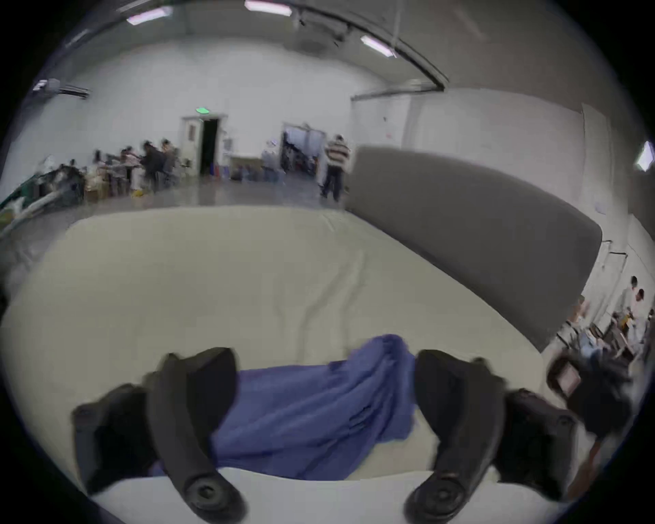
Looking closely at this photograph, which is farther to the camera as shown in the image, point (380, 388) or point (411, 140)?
point (411, 140)

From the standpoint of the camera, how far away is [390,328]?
16.93 inches

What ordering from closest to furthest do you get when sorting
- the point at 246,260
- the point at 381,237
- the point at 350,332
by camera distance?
the point at 350,332 < the point at 246,260 < the point at 381,237

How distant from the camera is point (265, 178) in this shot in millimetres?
5733

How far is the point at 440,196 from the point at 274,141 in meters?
6.81

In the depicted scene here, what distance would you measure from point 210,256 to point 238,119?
6.86 m

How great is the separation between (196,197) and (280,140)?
411.2 cm

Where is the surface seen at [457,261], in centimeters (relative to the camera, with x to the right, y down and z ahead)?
(56.7, -0.6, 72.2)

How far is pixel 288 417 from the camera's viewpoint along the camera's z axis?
20.2cm

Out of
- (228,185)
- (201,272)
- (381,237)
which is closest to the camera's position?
(201,272)

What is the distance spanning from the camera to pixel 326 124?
6.16 metres

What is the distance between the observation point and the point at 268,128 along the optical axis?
5.43m

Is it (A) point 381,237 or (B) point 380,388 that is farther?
(A) point 381,237

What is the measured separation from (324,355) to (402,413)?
0.17m

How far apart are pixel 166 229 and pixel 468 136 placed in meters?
7.95

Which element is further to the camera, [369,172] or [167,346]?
[369,172]

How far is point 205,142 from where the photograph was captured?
490.4cm

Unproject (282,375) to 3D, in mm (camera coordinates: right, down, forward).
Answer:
(-70, 174, 263)

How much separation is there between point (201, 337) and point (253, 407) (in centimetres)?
17.4

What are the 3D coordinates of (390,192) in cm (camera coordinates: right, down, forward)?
(36.0, -40.7, 103.3)

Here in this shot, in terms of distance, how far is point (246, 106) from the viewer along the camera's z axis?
467.7 centimetres

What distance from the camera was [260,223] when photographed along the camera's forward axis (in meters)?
0.88

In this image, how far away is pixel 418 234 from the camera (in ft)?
2.96
